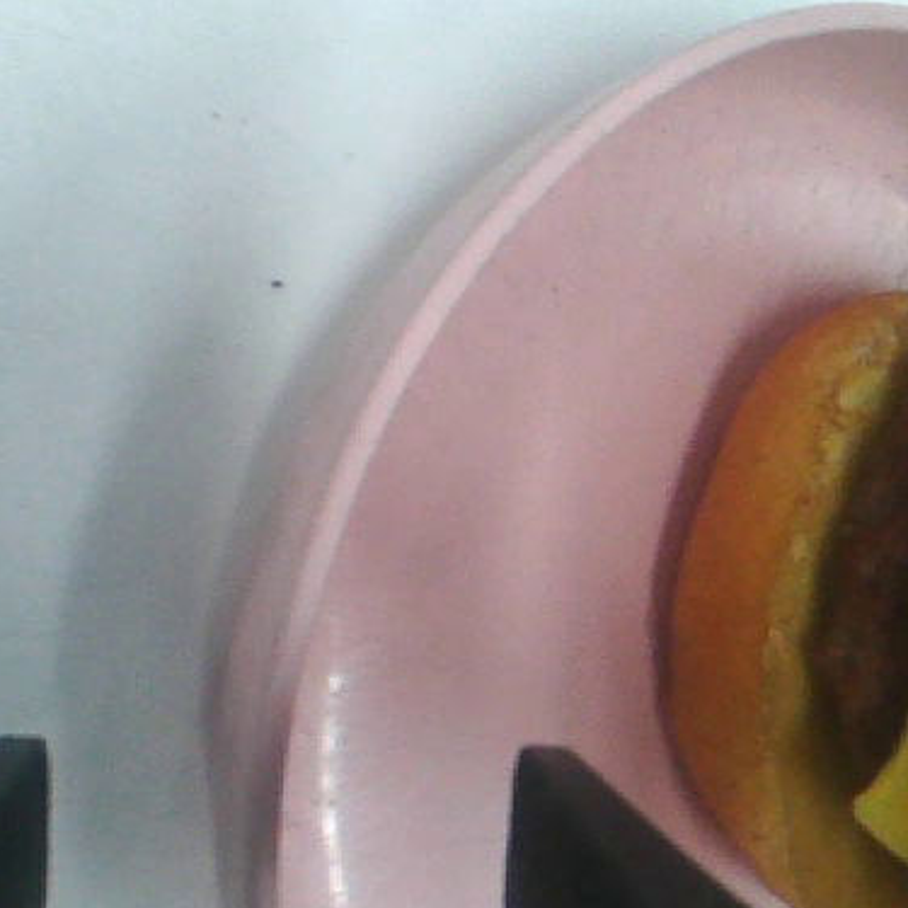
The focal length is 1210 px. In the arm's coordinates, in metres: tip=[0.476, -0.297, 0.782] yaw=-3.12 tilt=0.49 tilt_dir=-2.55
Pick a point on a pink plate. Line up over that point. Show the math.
Pink plate: at (487, 708)
Where the gripper would land: (192, 752)
Offset right in the image ≈ 0.042 m
Offset up in the image ≈ 0.001 m
Image right, in the arm's axes = (cos(yaw), sin(yaw)) = (cos(-3.12), sin(-3.12)) = (-1.000, -0.022)
Image up, in the arm's axes = (-sin(yaw), cos(yaw)) = (0.022, -1.000)
Move = offset right × image right + offset up × image up = 0.042 × (-1.000, -0.022) + 0.001 × (0.022, -1.000) = (-0.042, -0.002) m
Goal = tip + move = (0.476, -0.297) + (-0.042, -0.002) = (0.434, -0.299) m
Distance to move = √((-0.042)² + (-0.002)²) = 0.042 m
Already lined up (within 0.02 m)? 0.042 ≥ 0.02, so no
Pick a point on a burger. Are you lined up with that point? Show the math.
Burger: at (870, 635)
Where the gripper would land: (192, 752)
Offset right in the image ≈ 0.087 m
Offset up in the image ≈ 0.011 m
Image right, in the arm's axes = (cos(yaw), sin(yaw)) = (cos(-3.12), sin(-3.12)) = (-1.000, -0.022)
Image up, in the arm's axes = (-sin(yaw), cos(yaw)) = (0.022, -1.000)
Move = offset right × image right + offset up × image up = 0.087 × (-1.000, -0.022) + 0.011 × (0.022, -1.000) = (-0.087, -0.013) m
Goal = tip + move = (0.476, -0.297) + (-0.087, -0.013) = (0.389, -0.310) m
Distance to move = √((-0.087)² + (-0.013)²) = 0.088 m
Lined up (within 0.02 m)? 0.088 ≥ 0.02, so no
